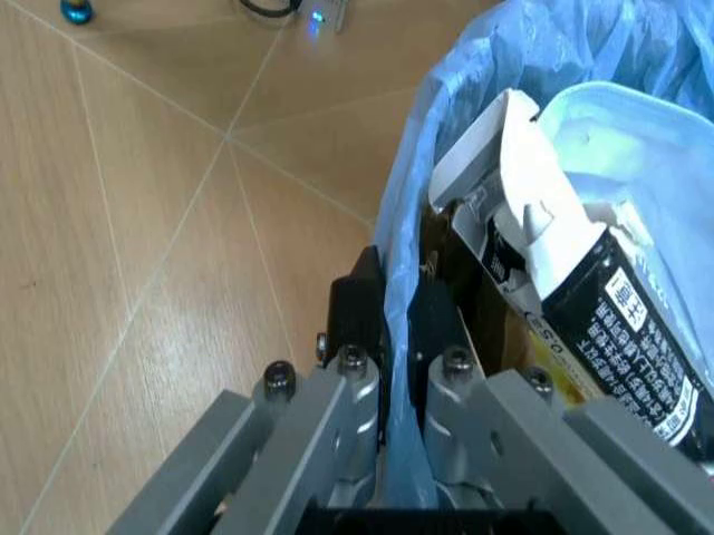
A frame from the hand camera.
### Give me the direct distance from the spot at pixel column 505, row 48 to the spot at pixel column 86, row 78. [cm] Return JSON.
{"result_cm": 50.4}

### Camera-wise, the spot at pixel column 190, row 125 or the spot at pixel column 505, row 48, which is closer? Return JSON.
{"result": "spot at pixel column 505, row 48"}

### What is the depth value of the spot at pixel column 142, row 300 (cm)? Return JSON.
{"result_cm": 38.5}

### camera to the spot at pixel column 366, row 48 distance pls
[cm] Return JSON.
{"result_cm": 57.0}

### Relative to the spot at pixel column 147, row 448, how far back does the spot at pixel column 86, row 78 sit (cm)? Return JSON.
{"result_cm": 8.3}

